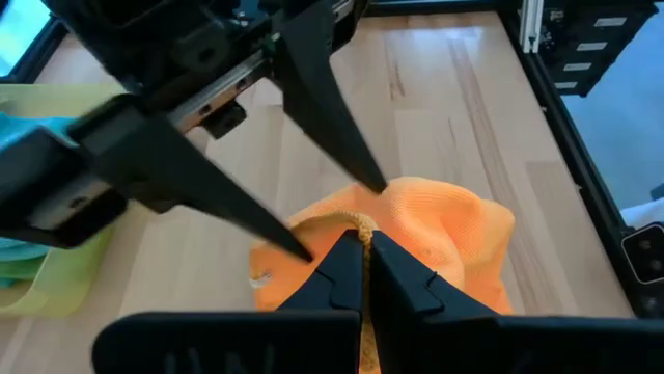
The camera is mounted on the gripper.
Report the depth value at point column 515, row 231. Along the camera's viewing axis, point column 515, row 231 is 33.7 centimetres out.
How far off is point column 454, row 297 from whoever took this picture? Point column 454, row 297 sits 6.4 centimetres from the camera.
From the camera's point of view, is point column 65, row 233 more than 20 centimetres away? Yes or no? No.
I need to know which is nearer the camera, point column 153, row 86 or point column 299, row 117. The nearer to the camera, of point column 153, row 86 and point column 299, row 117, is point column 153, row 86.
